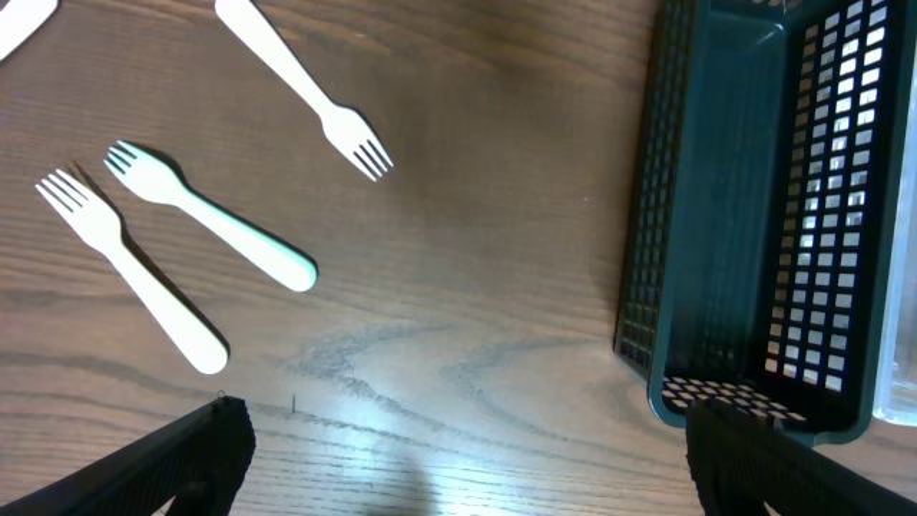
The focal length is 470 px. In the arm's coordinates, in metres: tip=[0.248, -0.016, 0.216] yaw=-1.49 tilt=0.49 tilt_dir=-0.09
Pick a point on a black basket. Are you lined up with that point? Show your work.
Black basket: pixel (765, 198)
Going straight down, the gripper lands at: (429, 316)
Offset right in the picture ≈ 0.244 m
Offset up in the picture ≈ 0.088 m
Picture right, in the arm's axes = (cos(yaw), sin(yaw)) = (cos(-1.49), sin(-1.49)) = (0.081, -0.997)
Picture up, in the arm's axes = (-sin(yaw), cos(yaw)) = (0.997, 0.081)
Move = offset right × picture right + offset up × picture up = 0.244 × (0.081, -0.997) + 0.088 × (0.997, 0.081) = (0.107, -0.236) m
Target = tip + move = (0.248, -0.016) + (0.107, -0.236) = (0.355, -0.252) m
Distance to move = √(0.107² + (-0.236)²) = 0.259 m
Lined up (within 0.02 m)? 0.259 ≥ 0.02, so no
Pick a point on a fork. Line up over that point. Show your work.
Fork: pixel (93, 220)
Going straight down, the gripper lands at: (429, 316)
Offset right in the picture ≈ -0.222 m
Offset up in the picture ≈ 0.061 m
Picture right, in the arm's axes = (cos(yaw), sin(yaw)) = (cos(-1.49), sin(-1.49)) = (0.081, -0.997)
Picture up, in the arm's axes = (-sin(yaw), cos(yaw)) = (0.997, 0.081)
Move = offset right × picture right + offset up × picture up = -0.222 × (0.081, -0.997) + 0.061 × (0.997, 0.081) = (0.043, 0.226) m
Target = tip + move = (0.248, -0.016) + (0.043, 0.226) = (0.291, 0.210) m
Distance to move = √(0.043² + 0.226²) = 0.230 m
Lined up to begin with (within 0.02 m)? 0.230 ≥ 0.02, so no
